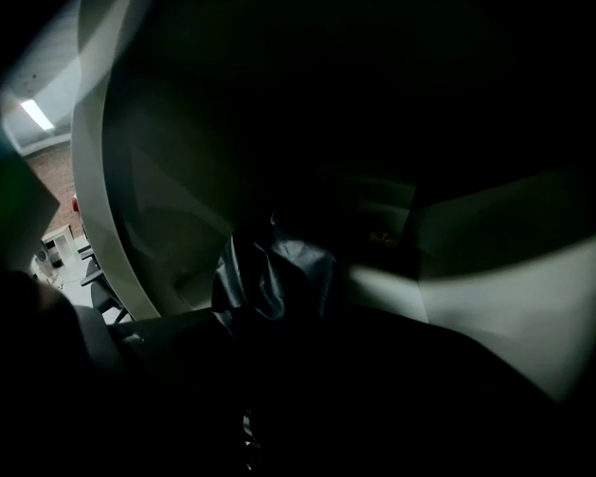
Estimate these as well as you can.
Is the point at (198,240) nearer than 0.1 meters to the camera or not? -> No
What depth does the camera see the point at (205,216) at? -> 0.162 meters
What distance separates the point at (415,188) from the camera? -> 0.244 meters
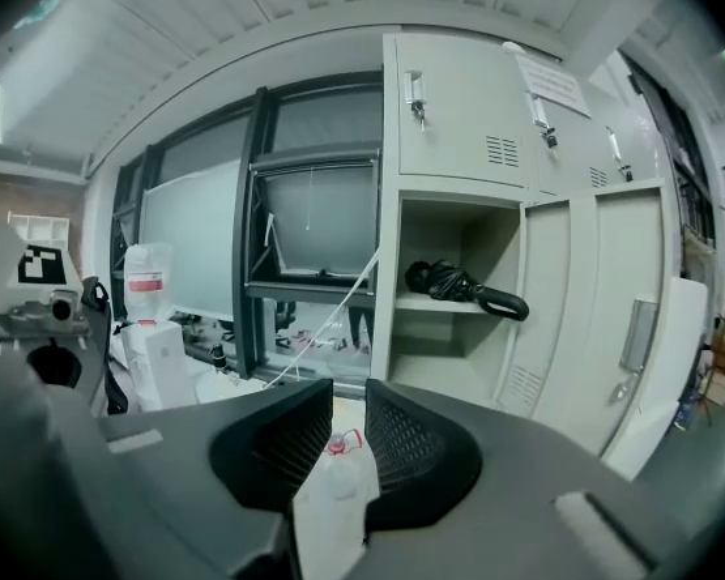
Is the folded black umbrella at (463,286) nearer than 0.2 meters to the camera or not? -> No
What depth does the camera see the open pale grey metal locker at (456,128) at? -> 0.297 meters
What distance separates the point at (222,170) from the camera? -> 1.182 meters
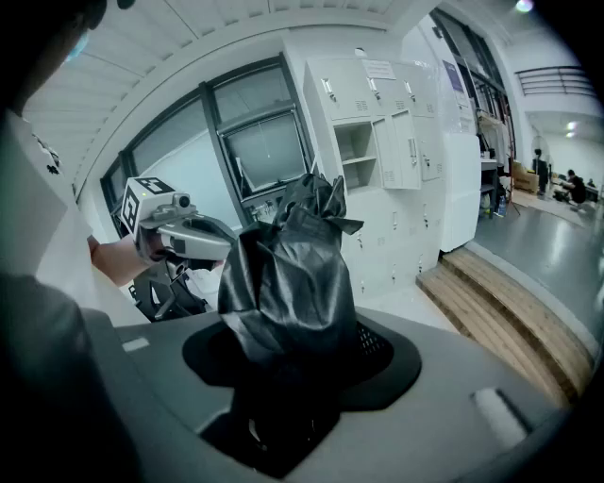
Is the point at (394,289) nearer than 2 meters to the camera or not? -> Yes
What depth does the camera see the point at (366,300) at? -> 1.128 meters
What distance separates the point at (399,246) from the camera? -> 0.958 meters
